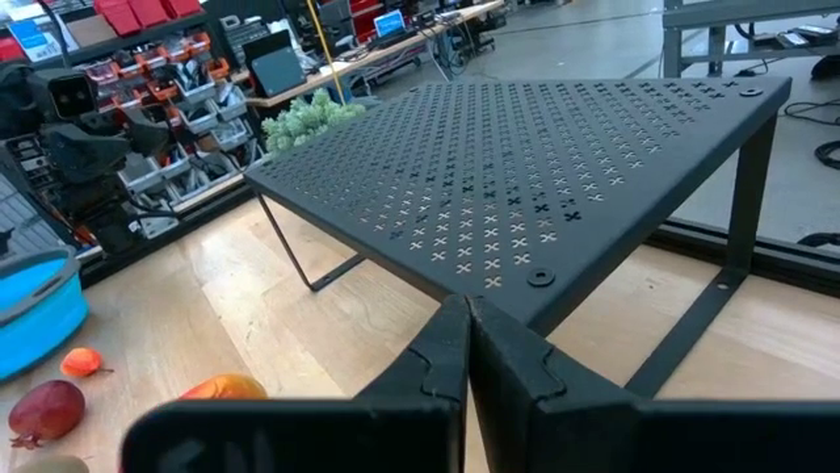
How far do I shift left or right to line up with the red fruit near x=47, y=411? I need it in inches. Just the number. Use signs: + is right. -12.7
How much up-down offset separates the red fruit near x=47, y=411 from the TCP's approach line in the tool frame? I need it in inches. Just the number. Positive means down. 7.9
